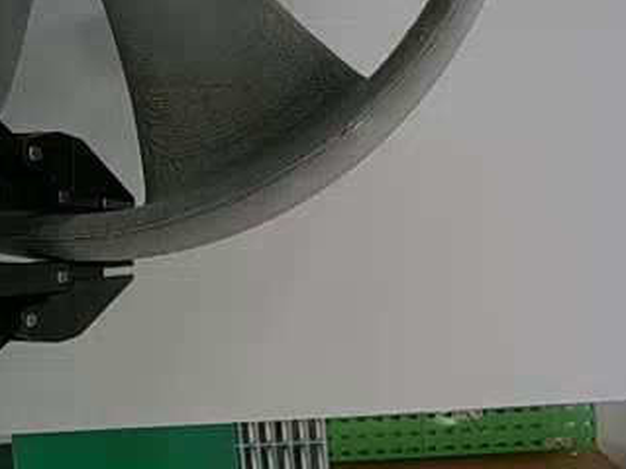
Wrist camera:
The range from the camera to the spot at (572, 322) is 30.5 centimeters.
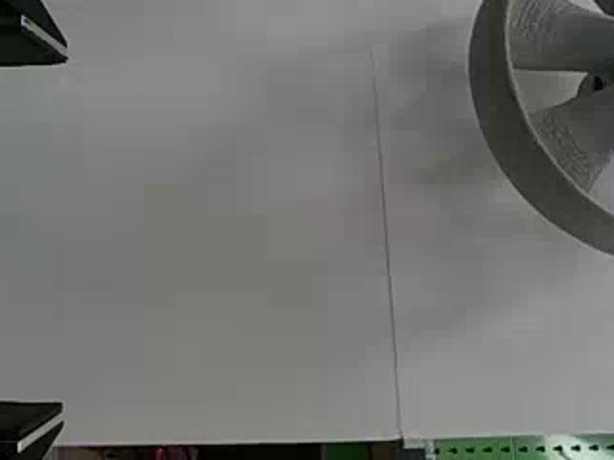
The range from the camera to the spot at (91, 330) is 39.1 centimeters.
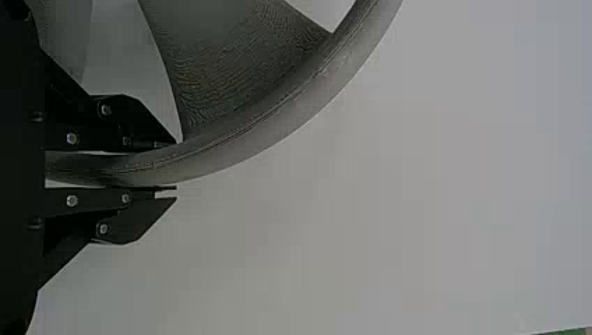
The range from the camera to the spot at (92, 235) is 10.3 centimeters.
